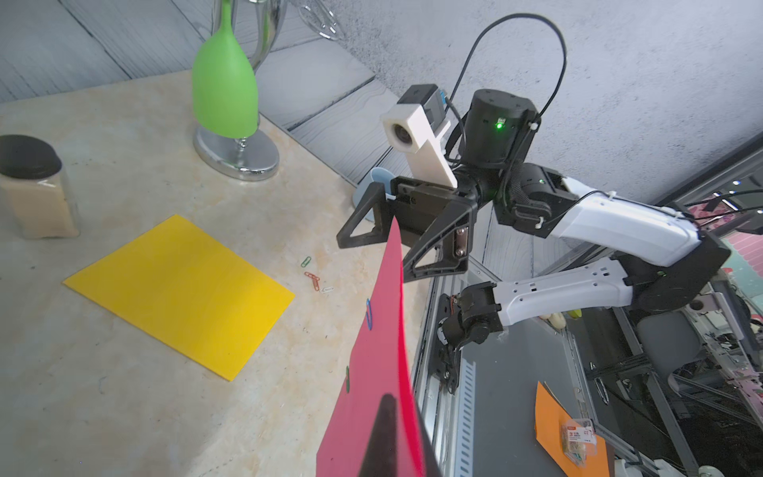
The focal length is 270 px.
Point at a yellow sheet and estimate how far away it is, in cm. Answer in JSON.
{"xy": [173, 282], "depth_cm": 35.4}
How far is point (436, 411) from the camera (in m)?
0.472
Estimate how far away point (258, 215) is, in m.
0.484
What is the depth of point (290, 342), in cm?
39.7
